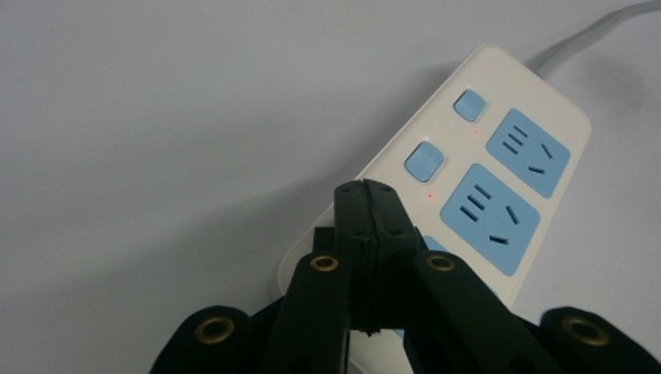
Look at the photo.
<question>Is a power strip visible? Answer yes or no.</question>
<answer>Yes.</answer>
<question>Check whether the distance from the camera to point (180, 225) exceeds 20 cm. Answer yes or no.</question>
<answer>No.</answer>
